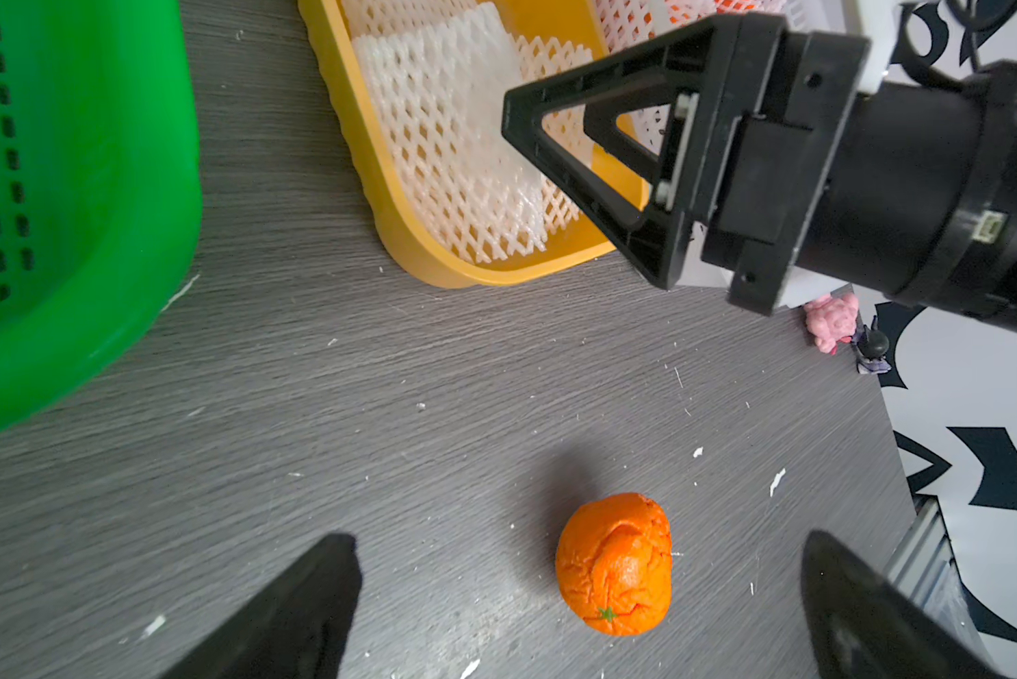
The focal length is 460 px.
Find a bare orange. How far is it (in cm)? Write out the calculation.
Pixel: (614, 565)
Opposite edges: (555, 564), (672, 564)
Size in pixels = 672 - 555 = 117 px
Physical size ≈ 6.2 cm
Distance = focal length × physical size / size in pixels = 460 × 6.2 / 117 = 24.4 cm
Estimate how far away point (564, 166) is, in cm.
14.9
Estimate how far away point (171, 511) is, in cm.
17.6
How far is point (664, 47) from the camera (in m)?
0.126
